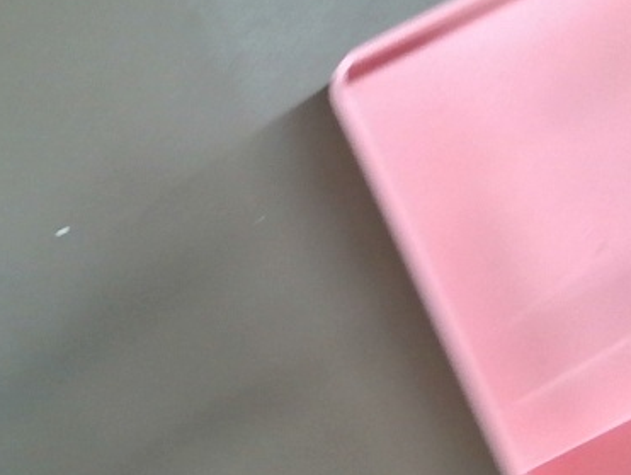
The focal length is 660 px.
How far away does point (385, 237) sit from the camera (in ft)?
1.337

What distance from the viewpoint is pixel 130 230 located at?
39.3 cm

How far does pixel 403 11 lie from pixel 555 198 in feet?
0.483

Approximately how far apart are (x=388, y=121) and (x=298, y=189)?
66 mm

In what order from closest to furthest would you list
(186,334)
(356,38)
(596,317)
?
(356,38), (186,334), (596,317)

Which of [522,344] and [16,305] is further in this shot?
[522,344]

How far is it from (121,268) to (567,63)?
292mm

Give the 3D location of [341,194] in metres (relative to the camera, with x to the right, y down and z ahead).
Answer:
(0.016, -0.025, 0.400)

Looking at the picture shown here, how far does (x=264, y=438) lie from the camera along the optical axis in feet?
1.402

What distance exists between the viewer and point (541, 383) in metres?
0.441

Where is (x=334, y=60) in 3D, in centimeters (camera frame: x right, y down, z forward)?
(1.1, -9.9, 38.5)

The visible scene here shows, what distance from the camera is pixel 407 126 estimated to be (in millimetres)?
396

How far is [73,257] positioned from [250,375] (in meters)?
0.128

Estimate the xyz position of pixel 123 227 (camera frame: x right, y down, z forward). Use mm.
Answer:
(-112, -5, 392)

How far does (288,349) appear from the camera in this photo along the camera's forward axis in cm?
41.6

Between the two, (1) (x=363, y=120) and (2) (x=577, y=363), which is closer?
(1) (x=363, y=120)

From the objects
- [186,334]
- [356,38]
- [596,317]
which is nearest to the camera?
[356,38]

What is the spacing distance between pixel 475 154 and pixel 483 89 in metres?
0.038

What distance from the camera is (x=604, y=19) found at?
0.395m

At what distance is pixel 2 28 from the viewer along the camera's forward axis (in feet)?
1.201

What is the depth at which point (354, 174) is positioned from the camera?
1.306 ft

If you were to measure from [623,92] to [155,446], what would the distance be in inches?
14.54

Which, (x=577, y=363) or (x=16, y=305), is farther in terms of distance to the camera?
(x=577, y=363)
